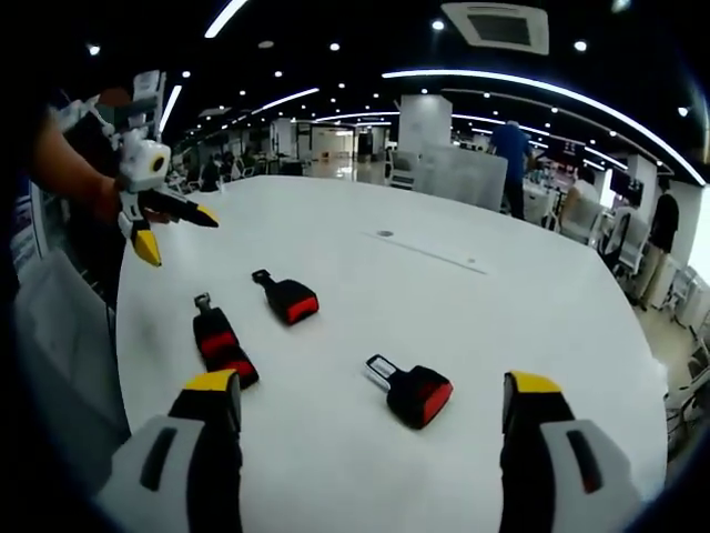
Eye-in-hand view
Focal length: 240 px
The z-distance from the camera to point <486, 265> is 43.7 centimeters.
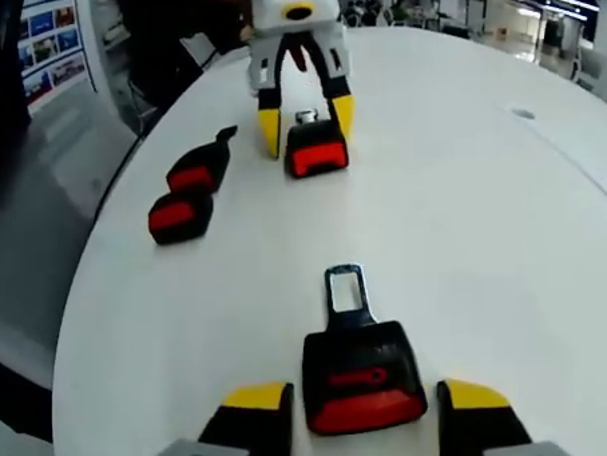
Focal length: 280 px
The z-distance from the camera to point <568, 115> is 30.8 centimeters.
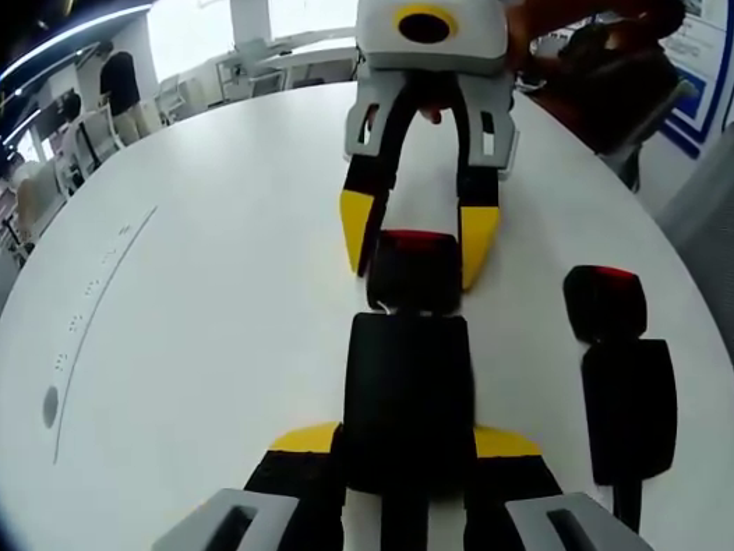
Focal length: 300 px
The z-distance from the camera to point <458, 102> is 15.0 centimeters.
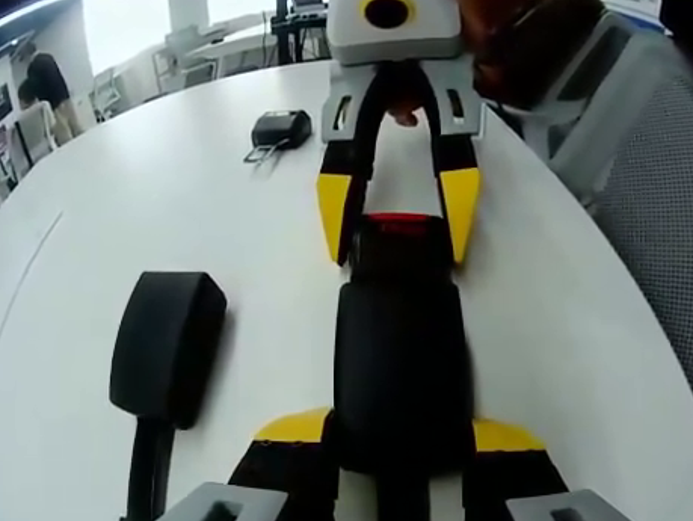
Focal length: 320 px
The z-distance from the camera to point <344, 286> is 13.8 centimeters.
